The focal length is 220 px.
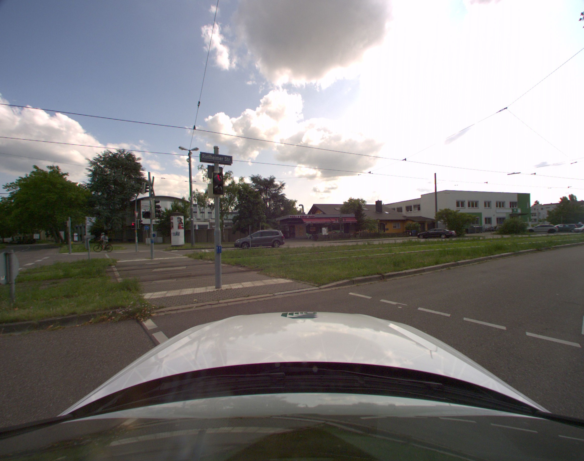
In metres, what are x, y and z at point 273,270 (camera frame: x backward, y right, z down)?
(-7.65, -0.79, 1.42)

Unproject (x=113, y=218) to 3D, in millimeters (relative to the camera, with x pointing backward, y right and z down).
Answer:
(-39142, -32666, -1883)

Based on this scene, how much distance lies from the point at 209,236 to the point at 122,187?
2013 cm

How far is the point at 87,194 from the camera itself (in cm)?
3631

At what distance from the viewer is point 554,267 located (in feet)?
24.5

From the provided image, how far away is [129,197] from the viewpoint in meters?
40.4

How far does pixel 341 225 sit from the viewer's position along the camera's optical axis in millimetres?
40263

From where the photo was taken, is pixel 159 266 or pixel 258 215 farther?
pixel 258 215

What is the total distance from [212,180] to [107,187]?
49172 mm

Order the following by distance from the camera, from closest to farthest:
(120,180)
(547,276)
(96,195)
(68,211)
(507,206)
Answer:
(547,276) → (68,211) → (120,180) → (96,195) → (507,206)

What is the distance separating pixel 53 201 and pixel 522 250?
5109 centimetres

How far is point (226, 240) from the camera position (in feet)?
121

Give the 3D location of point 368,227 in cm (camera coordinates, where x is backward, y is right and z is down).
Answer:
(-3650, 1203, -36)

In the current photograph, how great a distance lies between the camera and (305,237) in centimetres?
3681

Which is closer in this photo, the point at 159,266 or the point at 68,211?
the point at 159,266

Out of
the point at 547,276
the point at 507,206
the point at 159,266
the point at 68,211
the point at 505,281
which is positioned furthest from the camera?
the point at 507,206

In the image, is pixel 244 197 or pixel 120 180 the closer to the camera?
pixel 244 197

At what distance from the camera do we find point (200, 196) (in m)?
31.5

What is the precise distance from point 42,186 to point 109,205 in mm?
8959

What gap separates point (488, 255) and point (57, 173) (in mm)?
52743

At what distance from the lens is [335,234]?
108 feet

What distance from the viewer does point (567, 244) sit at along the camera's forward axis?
13.5 meters

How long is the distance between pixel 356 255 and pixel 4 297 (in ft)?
39.9
